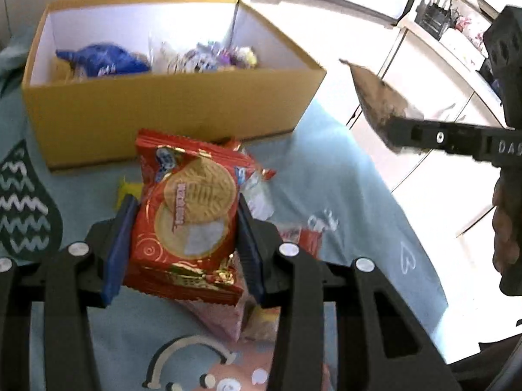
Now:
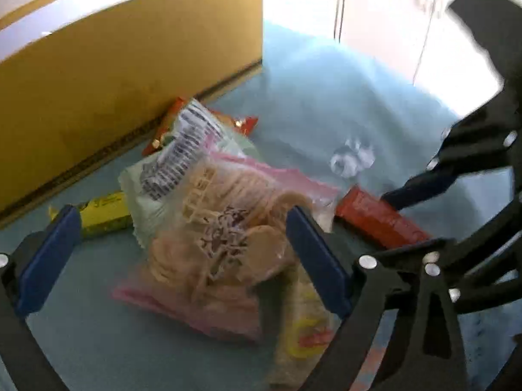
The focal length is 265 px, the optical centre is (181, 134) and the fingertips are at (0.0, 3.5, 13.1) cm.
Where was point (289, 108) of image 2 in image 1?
[297, 171]
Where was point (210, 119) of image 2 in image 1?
[248, 162]
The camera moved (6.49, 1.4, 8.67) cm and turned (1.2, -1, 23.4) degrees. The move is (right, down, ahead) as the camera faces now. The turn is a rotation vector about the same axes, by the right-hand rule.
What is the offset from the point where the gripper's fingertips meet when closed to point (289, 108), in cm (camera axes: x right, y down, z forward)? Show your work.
Match in image 1: (297, 171)
Lens distortion: too large to triangulate
Depth by eye ≈ 22.4 cm
Right of the camera ≈ 9.7 cm
Down from the camera ≈ -2.4 cm
From the fingertips = (right, down, depth) - fingertips = (9.7, -2.4, 22.4) - (0.0, 3.5, 13.1) = (9.7, -5.9, 9.3) cm
Is that point where the fingertips would close? no
